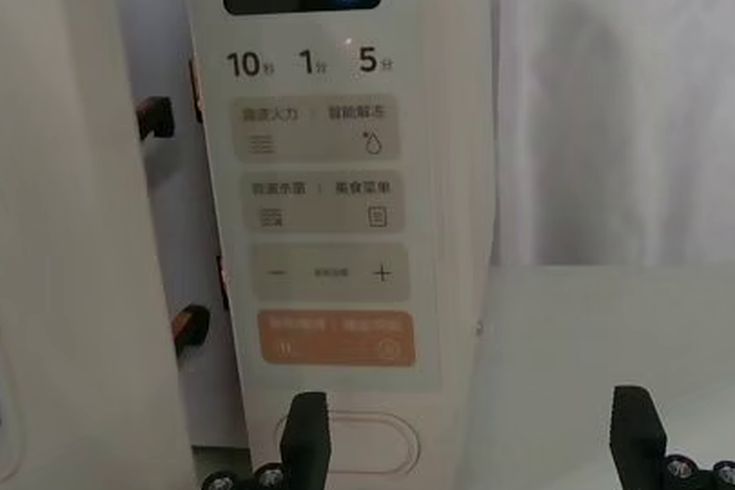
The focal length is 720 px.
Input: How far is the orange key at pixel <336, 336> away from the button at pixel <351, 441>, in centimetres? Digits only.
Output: 4.6
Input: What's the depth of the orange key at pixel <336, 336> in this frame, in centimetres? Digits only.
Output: 26.1
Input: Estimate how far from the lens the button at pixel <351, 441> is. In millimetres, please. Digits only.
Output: 274
